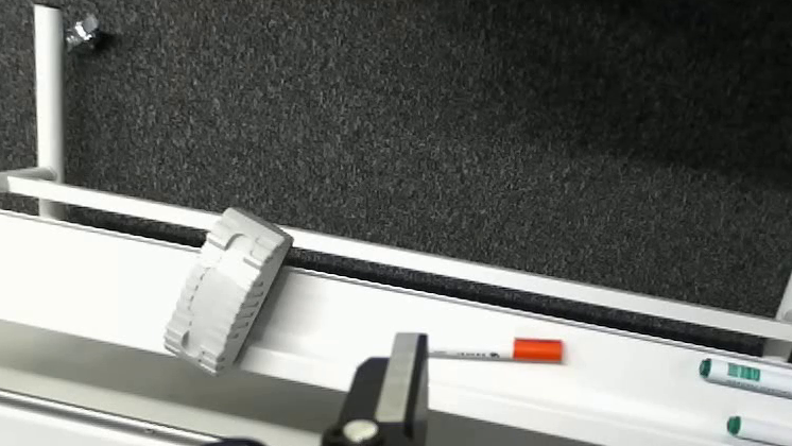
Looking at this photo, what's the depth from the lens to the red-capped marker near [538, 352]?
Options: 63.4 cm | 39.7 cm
63.4 cm
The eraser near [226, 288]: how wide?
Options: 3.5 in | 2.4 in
2.4 in
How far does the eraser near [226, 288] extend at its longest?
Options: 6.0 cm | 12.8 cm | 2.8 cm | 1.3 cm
12.8 cm
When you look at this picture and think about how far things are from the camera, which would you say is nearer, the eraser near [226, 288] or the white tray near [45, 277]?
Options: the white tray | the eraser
the eraser
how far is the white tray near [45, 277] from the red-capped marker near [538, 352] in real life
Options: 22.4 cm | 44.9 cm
44.9 cm
